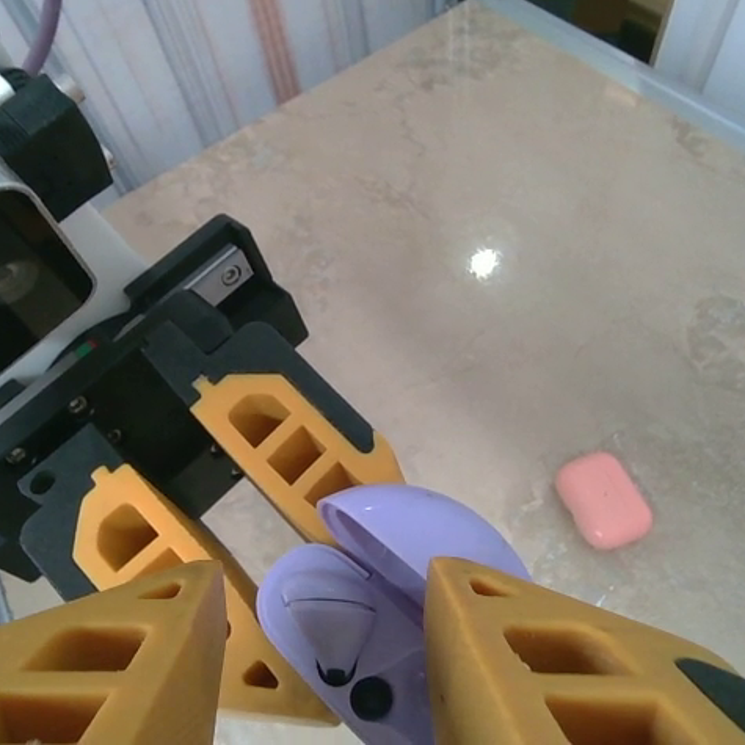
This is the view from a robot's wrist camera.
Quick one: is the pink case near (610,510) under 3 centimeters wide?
no
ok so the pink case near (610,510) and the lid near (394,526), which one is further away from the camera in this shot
pink case
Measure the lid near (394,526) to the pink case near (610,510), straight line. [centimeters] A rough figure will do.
34
